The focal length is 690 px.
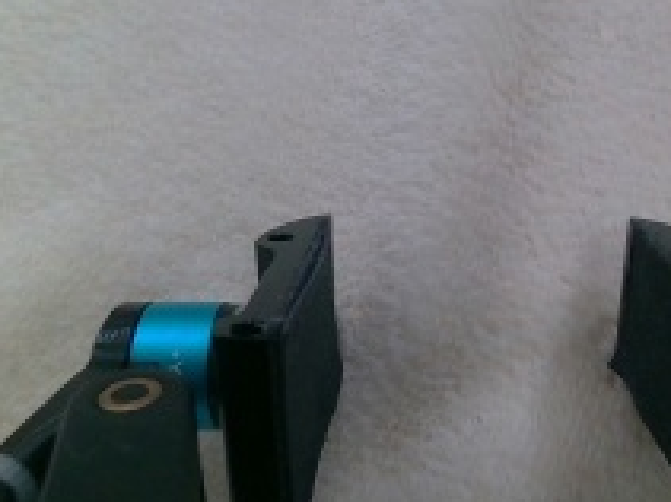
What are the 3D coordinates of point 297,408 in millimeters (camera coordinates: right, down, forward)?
(-4, 18, 80)

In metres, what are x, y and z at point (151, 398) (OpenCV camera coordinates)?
(-0.018, 0.014, 0.070)

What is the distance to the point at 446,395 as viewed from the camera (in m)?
0.132

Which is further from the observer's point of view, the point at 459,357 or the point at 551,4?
the point at 551,4

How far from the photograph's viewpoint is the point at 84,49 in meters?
0.175

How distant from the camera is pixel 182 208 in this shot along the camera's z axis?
156 millimetres

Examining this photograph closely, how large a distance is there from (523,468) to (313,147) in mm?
81

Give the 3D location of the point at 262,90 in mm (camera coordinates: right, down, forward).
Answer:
(-17, -38, 165)

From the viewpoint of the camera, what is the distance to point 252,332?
0.077 metres

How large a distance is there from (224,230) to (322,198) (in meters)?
0.022

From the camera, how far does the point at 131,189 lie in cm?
15.9

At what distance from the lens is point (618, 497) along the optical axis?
0.113m

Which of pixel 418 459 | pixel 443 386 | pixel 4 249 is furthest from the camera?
pixel 4 249

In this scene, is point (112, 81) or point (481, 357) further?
point (112, 81)

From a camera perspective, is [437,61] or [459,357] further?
[437,61]

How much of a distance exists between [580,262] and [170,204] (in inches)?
3.48

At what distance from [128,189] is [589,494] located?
11.4 centimetres

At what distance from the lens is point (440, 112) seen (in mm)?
155

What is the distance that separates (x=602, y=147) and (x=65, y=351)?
11.8cm

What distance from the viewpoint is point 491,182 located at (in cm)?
14.8

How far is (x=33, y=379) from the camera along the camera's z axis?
13.5cm

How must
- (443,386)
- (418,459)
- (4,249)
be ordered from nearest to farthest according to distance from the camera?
(418,459) < (443,386) < (4,249)

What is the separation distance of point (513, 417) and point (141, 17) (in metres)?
0.130
